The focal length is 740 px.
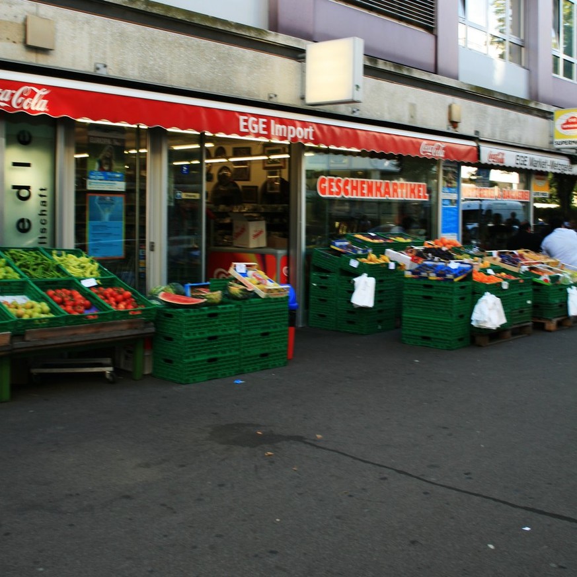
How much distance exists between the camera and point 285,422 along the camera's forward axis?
648 cm

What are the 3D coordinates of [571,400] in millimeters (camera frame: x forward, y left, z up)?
(7477, -2876, -1142)

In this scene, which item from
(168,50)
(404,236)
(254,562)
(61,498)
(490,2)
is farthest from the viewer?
(490,2)

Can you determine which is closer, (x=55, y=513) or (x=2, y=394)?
(x=55, y=513)

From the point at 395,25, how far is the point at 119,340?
923 centimetres

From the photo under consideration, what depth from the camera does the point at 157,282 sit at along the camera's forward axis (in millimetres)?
9961

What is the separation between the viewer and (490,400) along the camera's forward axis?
7.45m

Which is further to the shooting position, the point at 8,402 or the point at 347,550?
the point at 8,402

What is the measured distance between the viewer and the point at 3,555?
3.85 meters

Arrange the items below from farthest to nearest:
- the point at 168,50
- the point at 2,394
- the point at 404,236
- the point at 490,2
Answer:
the point at 490,2 > the point at 404,236 > the point at 168,50 > the point at 2,394

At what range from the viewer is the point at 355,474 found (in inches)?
206

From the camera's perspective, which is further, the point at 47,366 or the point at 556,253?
the point at 556,253

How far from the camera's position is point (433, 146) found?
43.4 ft

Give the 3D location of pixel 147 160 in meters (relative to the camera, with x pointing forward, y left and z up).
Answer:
(9.79, 1.88, 1.70)

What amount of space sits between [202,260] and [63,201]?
239cm

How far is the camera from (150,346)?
8.00 m

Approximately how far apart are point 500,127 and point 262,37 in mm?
7960

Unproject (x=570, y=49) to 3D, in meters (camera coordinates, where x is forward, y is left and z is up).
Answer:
(20.69, -7.92, 6.73)

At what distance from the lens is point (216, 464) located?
5.36m

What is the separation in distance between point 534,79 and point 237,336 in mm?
13978

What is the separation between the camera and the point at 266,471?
5250 millimetres

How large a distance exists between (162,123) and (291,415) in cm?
401

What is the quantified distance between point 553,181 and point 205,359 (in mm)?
15138
